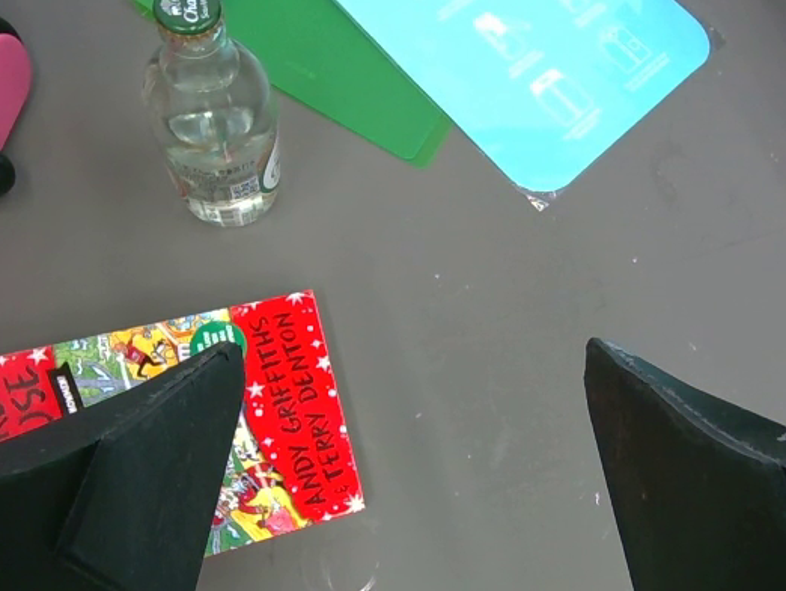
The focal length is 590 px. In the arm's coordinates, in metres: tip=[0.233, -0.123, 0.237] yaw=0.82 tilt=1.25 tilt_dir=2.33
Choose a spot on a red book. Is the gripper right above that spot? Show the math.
Red book: pixel (291, 480)
Where the gripper would land: (354, 444)
Offset right in the image ~ -0.035 m
Offset up in the image ~ -0.022 m
Image right, in the arm's axes = (cos(yaw), sin(yaw)) = (cos(0.82), sin(0.82)) = (0.682, 0.731)
Image up, in the arm's axes = (-sin(yaw), cos(yaw)) = (-0.731, 0.682)
Move = offset right * image right + offset up * image up = -0.035 * (0.682, 0.731) + (-0.022) * (-0.731, 0.682) = (-0.008, -0.041) m
Goal = tip + move = (0.233, -0.123) + (-0.008, -0.041) = (0.225, -0.164) m
Length of the move = sqrt((-0.008)**2 + (-0.041)**2) = 0.042 m
Lined up (within 0.02 m)? 0.042 >= 0.02, so no
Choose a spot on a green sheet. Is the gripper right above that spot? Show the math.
Green sheet: pixel (318, 58)
Where the gripper would land: (354, 444)
Offset right in the image ~ -0.037 m
Offset up in the image ~ 0.274 m
Image right, in the arm's axes = (cos(yaw), sin(yaw)) = (cos(0.82), sin(0.82)) = (0.682, 0.731)
Image up, in the arm's axes = (-sin(yaw), cos(yaw)) = (-0.731, 0.682)
Move = offset right * image right + offset up * image up = -0.037 * (0.682, 0.731) + 0.274 * (-0.731, 0.682) = (-0.226, 0.160) m
Goal = tip + move = (0.233, -0.123) + (-0.226, 0.160) = (0.007, 0.037) m
Length of the move = sqrt((-0.226)**2 + 0.160**2) = 0.277 m
Lined up (within 0.02 m)? 0.277 >= 0.02, so no
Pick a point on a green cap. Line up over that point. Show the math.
Green cap: pixel (187, 6)
Where the gripper would land: (354, 444)
Offset right in the image ~ -0.085 m
Offset up in the image ~ 0.152 m
Image right, in the arm's axes = (cos(yaw), sin(yaw)) = (cos(0.82), sin(0.82)) = (0.682, 0.731)
Image up, in the arm's axes = (-sin(yaw), cos(yaw)) = (-0.731, 0.682)
Move = offset right * image right + offset up * image up = -0.085 * (0.682, 0.731) + 0.152 * (-0.731, 0.682) = (-0.169, 0.042) m
Goal = tip + move = (0.233, -0.123) + (-0.169, 0.042) = (0.064, -0.081) m
Length of the move = sqrt((-0.169)**2 + 0.042**2) = 0.174 m
Lined up already (within 0.02 m)? 0.174 >= 0.02, so no
